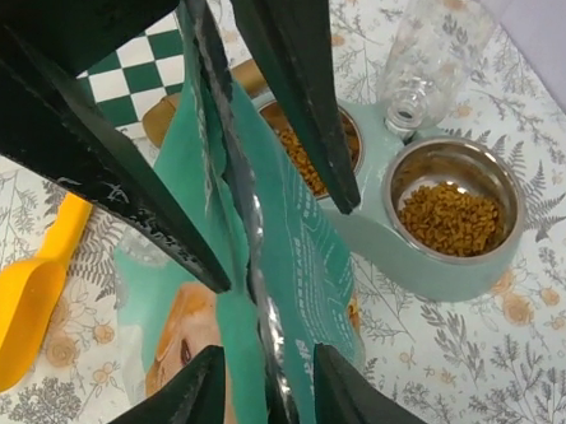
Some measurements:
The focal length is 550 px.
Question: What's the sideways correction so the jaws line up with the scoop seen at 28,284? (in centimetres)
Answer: 20.1 centimetres left or so.

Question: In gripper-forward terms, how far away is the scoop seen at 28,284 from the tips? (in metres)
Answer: 0.214 metres in the pointing direction.

